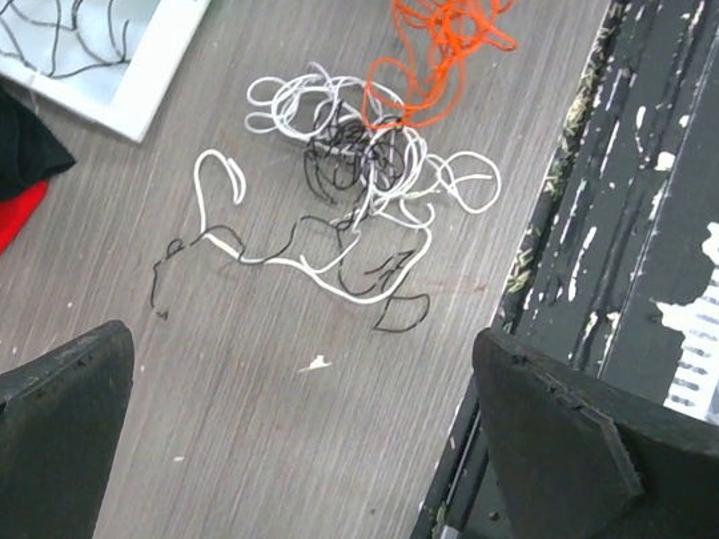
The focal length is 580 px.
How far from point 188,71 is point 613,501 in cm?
40.5

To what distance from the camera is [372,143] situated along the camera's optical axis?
1.208 ft

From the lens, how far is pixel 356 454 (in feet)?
1.296

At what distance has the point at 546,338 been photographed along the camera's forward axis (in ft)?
1.283

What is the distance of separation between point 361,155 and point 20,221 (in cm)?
25.6

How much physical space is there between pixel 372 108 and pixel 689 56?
0.688 feet

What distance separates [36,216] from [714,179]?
471 millimetres

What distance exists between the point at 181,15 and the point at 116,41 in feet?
0.225

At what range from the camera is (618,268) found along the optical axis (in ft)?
1.279

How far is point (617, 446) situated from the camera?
82 millimetres

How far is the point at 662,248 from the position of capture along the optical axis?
388mm

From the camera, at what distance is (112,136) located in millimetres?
412

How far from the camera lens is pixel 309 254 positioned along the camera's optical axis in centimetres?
40.2

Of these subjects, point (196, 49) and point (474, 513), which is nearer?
point (474, 513)

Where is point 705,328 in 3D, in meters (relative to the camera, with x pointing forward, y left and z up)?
(0.384, -0.219, -0.037)

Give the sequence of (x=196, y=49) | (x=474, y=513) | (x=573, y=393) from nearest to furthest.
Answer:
1. (x=573, y=393)
2. (x=474, y=513)
3. (x=196, y=49)

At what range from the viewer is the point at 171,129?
410 mm

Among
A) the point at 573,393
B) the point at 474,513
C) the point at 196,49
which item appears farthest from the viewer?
the point at 196,49

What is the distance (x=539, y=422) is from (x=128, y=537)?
39.0 cm

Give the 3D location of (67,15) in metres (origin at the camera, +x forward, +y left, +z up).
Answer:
(0.409, 0.218, 0.190)

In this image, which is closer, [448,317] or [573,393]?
[573,393]

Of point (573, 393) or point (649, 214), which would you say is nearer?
point (573, 393)

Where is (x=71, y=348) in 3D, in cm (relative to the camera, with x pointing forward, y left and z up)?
(11.7, 6.1, -1.7)
